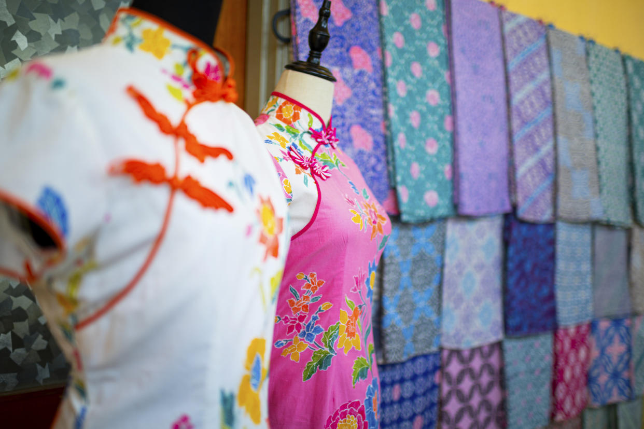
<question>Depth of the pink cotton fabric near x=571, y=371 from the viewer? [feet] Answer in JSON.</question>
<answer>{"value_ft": 5.0}</answer>
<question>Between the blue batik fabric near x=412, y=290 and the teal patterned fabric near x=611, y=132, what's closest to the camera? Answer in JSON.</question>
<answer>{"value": "blue batik fabric"}</answer>
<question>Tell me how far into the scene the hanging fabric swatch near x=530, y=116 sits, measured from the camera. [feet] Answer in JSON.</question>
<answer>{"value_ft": 4.5}</answer>
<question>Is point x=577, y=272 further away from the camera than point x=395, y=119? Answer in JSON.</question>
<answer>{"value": true}</answer>
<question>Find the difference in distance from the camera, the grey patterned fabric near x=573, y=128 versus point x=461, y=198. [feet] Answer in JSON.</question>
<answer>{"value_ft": 0.8}</answer>
